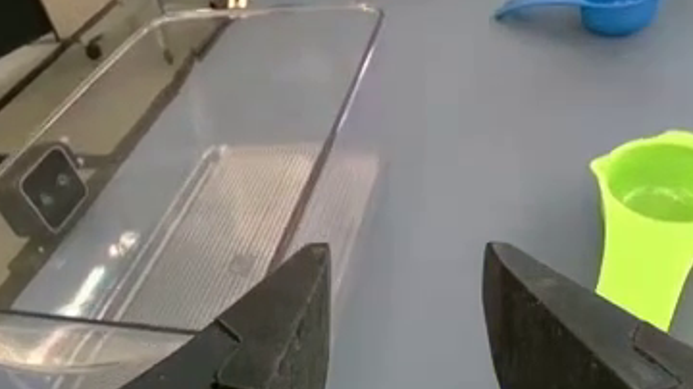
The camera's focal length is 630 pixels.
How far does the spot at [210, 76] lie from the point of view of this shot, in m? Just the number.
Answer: 0.427
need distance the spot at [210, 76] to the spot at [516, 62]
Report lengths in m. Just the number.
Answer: 0.224
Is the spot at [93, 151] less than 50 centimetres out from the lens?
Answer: yes
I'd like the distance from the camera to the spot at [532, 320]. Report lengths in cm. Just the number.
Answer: 8.6
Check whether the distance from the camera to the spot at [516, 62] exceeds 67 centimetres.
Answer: no
